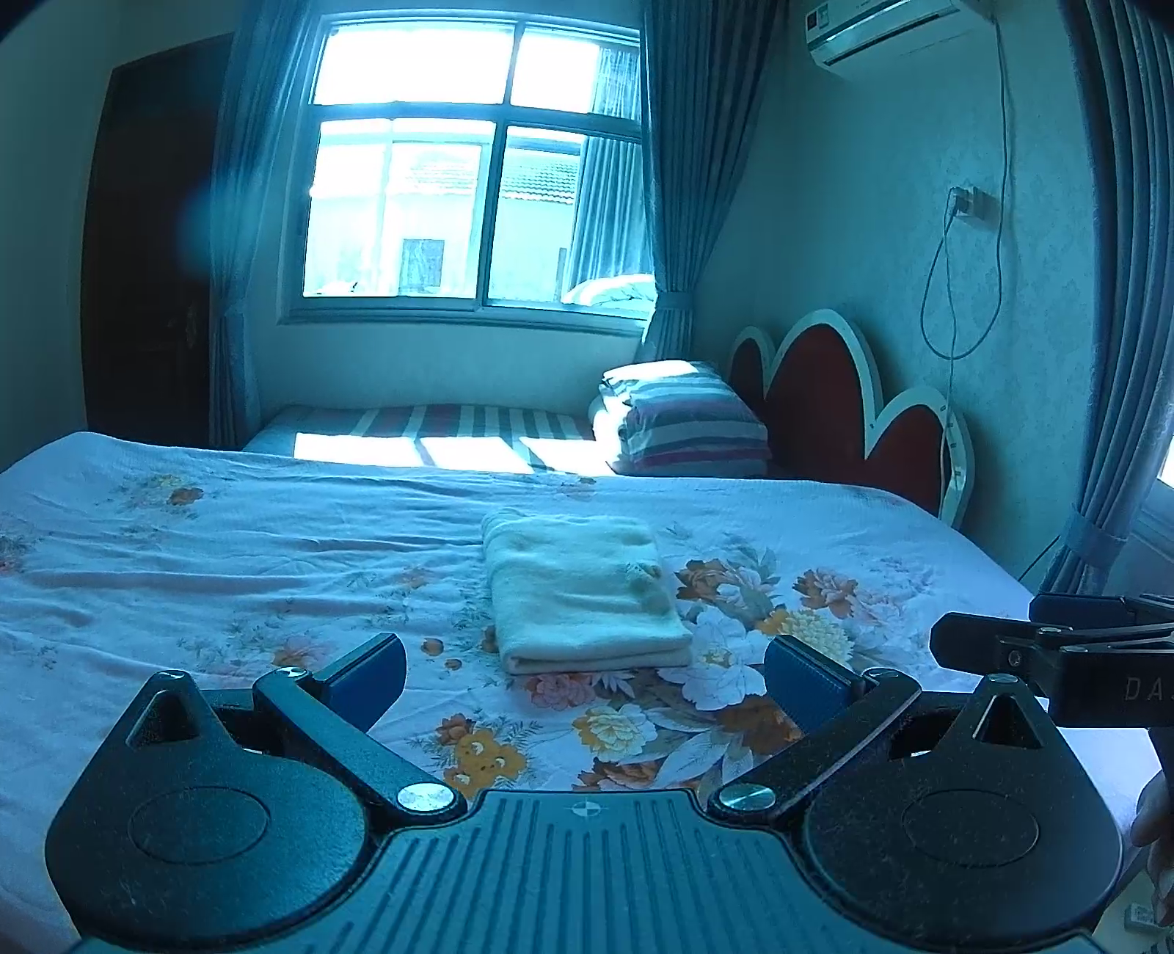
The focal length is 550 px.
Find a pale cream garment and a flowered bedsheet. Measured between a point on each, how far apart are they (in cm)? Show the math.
Pale cream garment: at (580, 591), depth ~ 55.5 cm
Flowered bedsheet: at (220, 558), depth ~ 55.4 cm
Offset across the image ~ 43.6 cm
Depth offset = 55.5 - 55.4 = 0.1 cm
Total distance = sqrt(offset across the image**2 + depth offset**2) = sqrt(43.6**2 + 0.1**2) = 43.6 cm
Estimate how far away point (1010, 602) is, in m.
0.647
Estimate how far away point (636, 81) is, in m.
1.937
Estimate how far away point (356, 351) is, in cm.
214.9
